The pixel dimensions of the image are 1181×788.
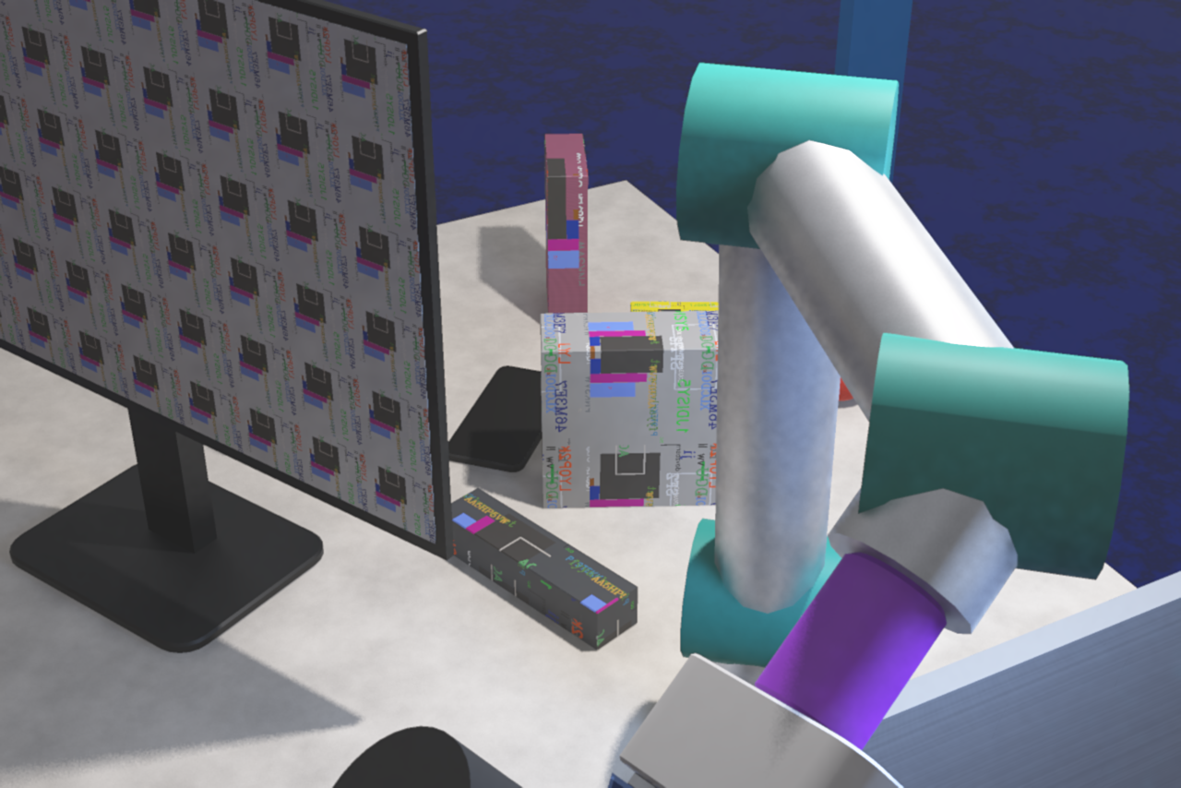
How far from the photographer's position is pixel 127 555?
1.39 m

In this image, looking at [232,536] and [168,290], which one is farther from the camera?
[232,536]

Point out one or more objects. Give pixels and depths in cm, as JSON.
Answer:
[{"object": "phone", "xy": [502, 423], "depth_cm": 155.3}]

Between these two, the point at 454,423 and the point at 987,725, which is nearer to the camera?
the point at 987,725

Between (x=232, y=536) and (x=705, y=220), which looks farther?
(x=232, y=536)

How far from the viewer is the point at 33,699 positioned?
1.26 m

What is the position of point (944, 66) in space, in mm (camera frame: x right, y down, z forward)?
(934, -864, 4492)

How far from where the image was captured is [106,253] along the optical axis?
1.25 meters

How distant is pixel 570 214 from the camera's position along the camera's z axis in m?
1.63

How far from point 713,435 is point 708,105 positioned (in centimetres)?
59.3

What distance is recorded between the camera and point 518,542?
1358 mm

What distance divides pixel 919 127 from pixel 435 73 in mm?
1255

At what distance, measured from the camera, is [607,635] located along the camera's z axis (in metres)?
1.31

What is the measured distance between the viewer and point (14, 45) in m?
1.20

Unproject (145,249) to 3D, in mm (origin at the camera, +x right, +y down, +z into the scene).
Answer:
(-319, -103, 1219)

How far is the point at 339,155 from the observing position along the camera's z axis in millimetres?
1051

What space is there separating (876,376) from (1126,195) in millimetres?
3365

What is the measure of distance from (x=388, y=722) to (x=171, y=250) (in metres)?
0.37
